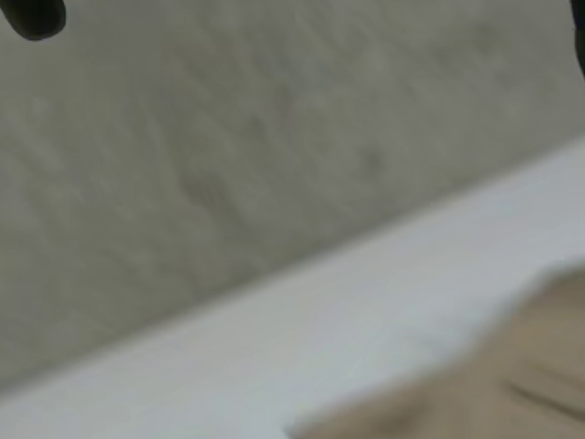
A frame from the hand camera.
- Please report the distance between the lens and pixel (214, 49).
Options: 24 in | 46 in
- 24 in
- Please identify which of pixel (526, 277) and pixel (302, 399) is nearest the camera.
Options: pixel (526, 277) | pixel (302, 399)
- pixel (302, 399)
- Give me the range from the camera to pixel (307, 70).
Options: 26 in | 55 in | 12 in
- 26 in
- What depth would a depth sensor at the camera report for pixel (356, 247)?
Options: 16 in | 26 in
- 26 in
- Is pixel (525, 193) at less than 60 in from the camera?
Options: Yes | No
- Yes
